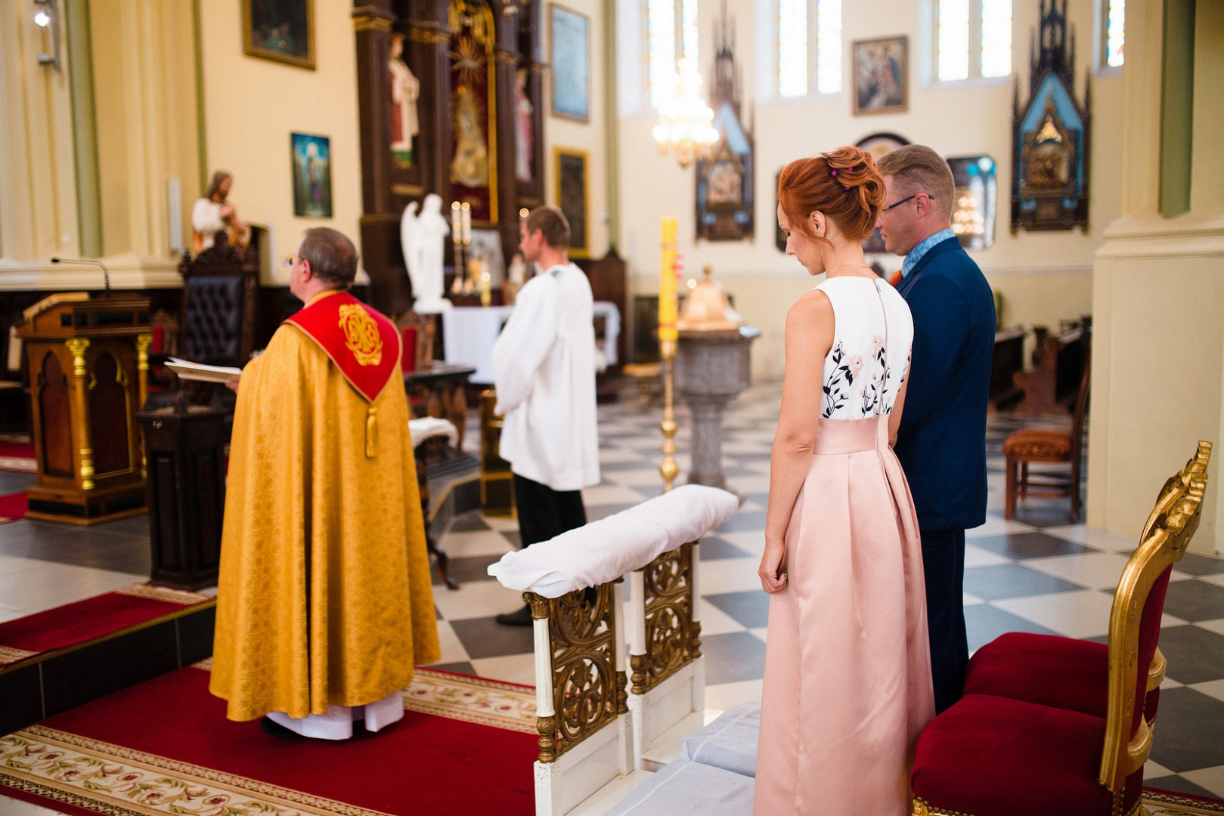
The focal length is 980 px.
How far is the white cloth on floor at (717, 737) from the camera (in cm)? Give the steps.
Opposite edges: (681, 749), (757, 748)
True size: about 19.4 cm
Size in the image = sqrt((757 - 681)^2 + (749 - 748)^2) = 76 px
Depth = focal length * true size / size in the image = 980 * 19.4 / 76 = 250.2 cm
